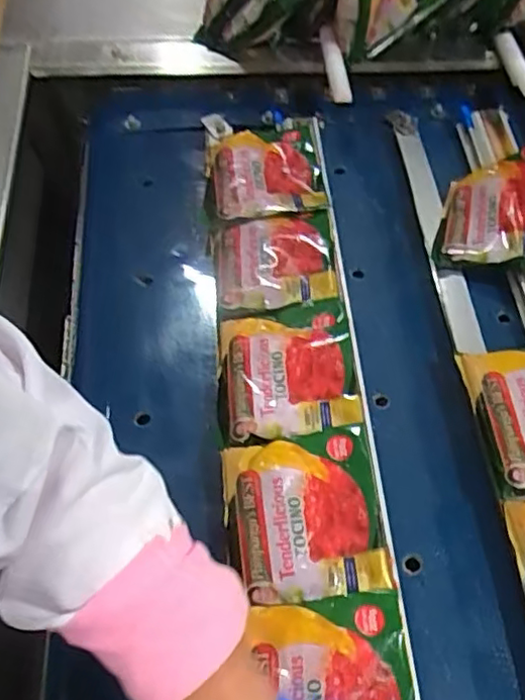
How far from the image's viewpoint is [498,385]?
555mm

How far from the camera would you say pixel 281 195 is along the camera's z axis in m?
0.706

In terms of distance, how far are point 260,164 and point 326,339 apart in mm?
252

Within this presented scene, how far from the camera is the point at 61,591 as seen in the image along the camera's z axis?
325 millimetres

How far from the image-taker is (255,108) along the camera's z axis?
84.7cm

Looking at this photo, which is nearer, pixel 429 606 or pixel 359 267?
pixel 429 606

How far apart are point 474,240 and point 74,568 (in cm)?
51.9

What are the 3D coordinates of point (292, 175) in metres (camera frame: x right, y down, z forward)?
(0.036, -0.186, 0.735)

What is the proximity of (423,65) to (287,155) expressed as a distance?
25.2 centimetres

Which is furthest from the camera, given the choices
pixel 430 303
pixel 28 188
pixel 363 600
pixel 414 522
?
pixel 28 188

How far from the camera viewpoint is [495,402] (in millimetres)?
545

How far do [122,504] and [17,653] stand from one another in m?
0.351

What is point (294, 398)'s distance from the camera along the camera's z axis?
0.560m

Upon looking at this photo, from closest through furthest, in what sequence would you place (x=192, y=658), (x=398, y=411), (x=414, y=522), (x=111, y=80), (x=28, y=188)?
1. (x=192, y=658)
2. (x=414, y=522)
3. (x=398, y=411)
4. (x=111, y=80)
5. (x=28, y=188)

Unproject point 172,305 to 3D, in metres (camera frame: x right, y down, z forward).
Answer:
(-0.088, -0.041, 0.674)

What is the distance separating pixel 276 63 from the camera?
0.878 metres

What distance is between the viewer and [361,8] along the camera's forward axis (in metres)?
0.817

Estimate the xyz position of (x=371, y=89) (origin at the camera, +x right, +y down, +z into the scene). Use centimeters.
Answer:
(14.5, -32.9, 87.1)

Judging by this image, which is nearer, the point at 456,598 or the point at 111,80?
the point at 456,598

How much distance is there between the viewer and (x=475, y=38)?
0.865 m

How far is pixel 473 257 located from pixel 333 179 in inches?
7.78

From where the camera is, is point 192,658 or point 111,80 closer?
point 192,658

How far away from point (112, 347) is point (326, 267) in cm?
23.2
